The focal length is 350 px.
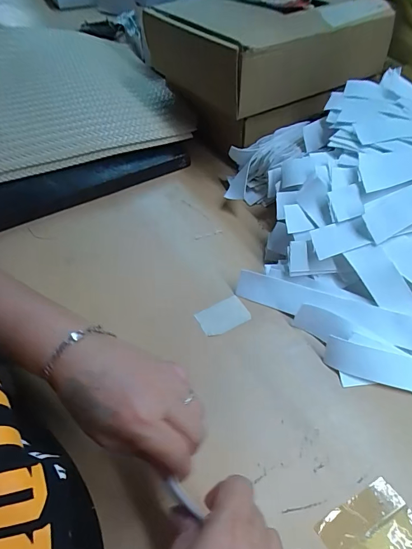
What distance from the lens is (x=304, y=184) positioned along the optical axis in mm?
377

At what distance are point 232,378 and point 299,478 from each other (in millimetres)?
102

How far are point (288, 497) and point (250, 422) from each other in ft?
0.215

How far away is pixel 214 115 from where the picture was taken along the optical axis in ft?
1.642

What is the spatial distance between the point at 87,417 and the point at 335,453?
203mm

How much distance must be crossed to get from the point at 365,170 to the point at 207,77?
0.787ft

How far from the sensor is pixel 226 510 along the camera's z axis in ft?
0.570

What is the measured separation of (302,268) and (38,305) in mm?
245

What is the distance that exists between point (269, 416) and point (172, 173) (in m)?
0.363

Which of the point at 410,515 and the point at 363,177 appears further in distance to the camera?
the point at 363,177

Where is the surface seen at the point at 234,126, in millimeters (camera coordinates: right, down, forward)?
(40, -189, 483)

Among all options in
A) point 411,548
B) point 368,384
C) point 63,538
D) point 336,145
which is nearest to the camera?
point 63,538

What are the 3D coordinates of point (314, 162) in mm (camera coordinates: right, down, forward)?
(121, -121, 398)

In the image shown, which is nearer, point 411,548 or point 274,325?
point 411,548

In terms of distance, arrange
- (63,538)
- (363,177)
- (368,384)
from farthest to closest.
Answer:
(363,177) → (368,384) → (63,538)

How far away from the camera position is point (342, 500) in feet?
0.818

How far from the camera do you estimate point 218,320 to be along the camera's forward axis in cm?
36.1

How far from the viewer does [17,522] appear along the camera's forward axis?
173mm

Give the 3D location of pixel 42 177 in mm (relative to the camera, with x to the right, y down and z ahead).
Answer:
(-205, -119, 473)

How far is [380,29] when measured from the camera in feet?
1.563

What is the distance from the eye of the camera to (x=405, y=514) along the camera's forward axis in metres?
0.240

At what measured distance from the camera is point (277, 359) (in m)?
0.333

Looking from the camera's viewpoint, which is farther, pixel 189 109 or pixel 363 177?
pixel 189 109
